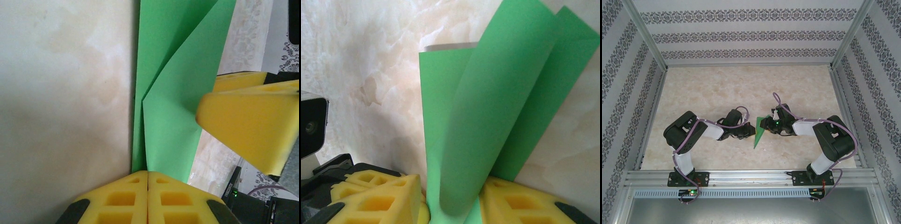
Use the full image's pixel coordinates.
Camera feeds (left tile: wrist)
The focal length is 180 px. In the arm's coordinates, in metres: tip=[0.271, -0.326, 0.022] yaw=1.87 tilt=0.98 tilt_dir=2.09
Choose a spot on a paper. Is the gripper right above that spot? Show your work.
Paper: pixel (173, 93)
Going straight down, the gripper lands at: (136, 175)
Offset right in the image ≈ 0.018 m
Offset up in the image ≈ 0.042 m
Image right, in the arm's axes = (cos(yaw), sin(yaw)) = (cos(1.87), sin(1.87)) = (-0.295, 0.956)
Image up, in the arm's axes = (-sin(yaw), cos(yaw)) = (-0.956, -0.295)
Move = offset right · image right + offset up · image up = 0.018 · (-0.295, 0.956) + 0.042 · (-0.956, -0.295) = (-0.045, 0.005) m
Goal = tip + move = (0.271, -0.326) + (-0.045, 0.005) = (0.226, -0.321) m
Length of the move = √((-0.045)² + 0.005²) = 0.045 m
Lined up (within 0.02 m)? 0.045 ≥ 0.02, so no
